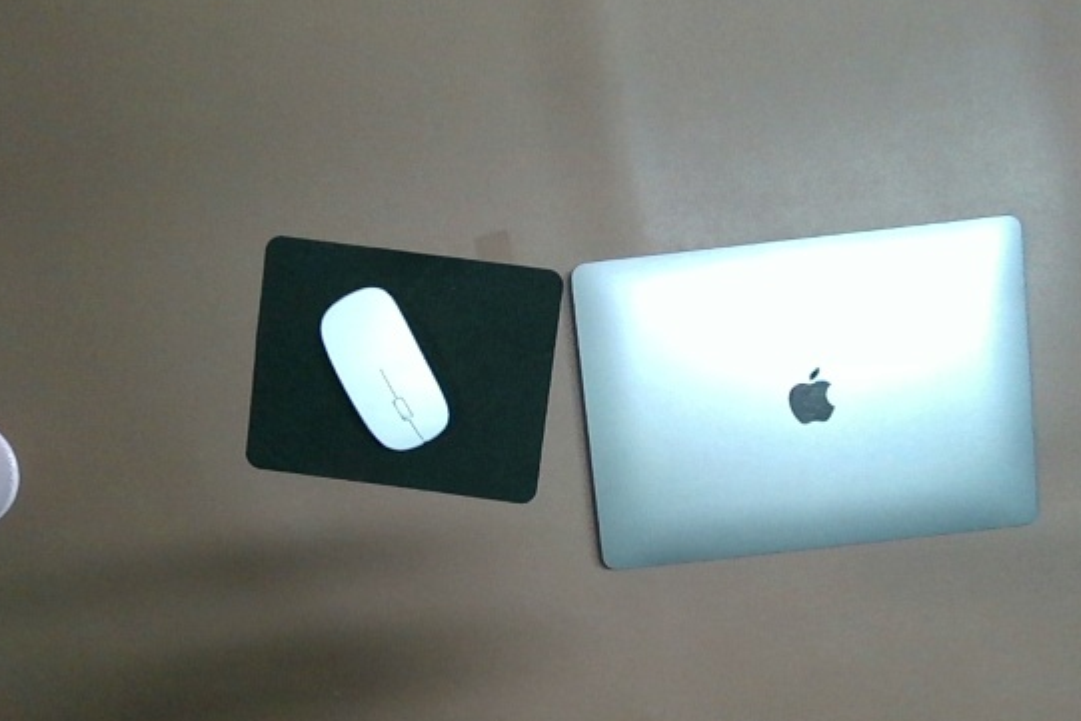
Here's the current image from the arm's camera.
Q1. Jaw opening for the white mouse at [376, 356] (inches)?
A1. 2 in

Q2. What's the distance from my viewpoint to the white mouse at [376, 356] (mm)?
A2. 512 mm

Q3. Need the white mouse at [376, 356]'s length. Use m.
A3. 0.11 m

